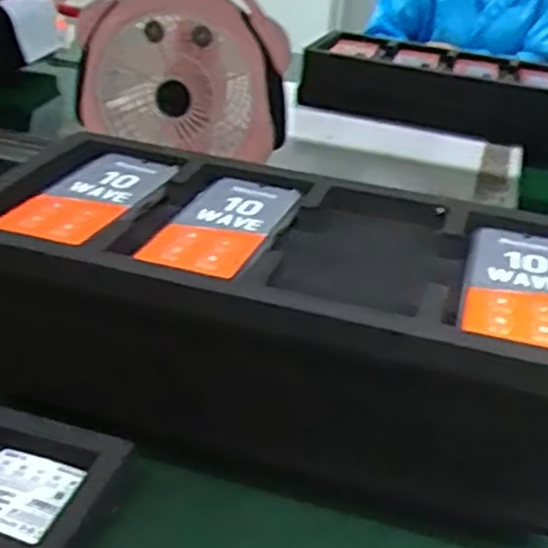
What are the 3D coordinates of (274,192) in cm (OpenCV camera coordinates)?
(0.0, -6.9, 64.4)

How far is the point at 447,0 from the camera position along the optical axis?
5.489 ft

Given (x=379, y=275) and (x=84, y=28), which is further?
(x=84, y=28)

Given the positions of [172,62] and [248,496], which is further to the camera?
[172,62]

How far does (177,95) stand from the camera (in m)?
0.875

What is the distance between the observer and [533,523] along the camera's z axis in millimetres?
521

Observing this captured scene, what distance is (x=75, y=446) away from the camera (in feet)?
1.856

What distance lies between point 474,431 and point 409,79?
94.5cm

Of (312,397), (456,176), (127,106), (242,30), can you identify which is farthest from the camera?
(456,176)

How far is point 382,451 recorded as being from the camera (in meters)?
0.522

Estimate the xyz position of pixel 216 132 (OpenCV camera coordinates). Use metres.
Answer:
(-0.070, -0.171, 0.923)

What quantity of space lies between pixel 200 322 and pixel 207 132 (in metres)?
0.470

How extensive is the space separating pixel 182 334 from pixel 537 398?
23.1cm

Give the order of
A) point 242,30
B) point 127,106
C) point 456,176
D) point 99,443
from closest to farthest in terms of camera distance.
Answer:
point 99,443 → point 242,30 → point 127,106 → point 456,176

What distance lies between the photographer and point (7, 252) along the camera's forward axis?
0.511 metres

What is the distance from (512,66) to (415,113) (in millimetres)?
198

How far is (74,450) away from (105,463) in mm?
29

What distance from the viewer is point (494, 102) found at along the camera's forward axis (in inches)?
50.93

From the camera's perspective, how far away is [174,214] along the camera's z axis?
611mm

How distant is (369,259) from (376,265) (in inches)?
0.42

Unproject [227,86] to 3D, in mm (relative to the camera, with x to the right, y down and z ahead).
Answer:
(-57, -233, 950)

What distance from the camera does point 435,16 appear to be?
5.575ft
